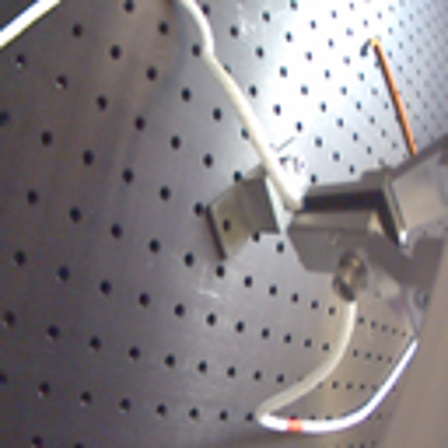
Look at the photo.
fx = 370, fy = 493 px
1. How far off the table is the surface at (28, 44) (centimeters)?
0.0 centimetres
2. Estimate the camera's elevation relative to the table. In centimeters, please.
19.9 centimetres
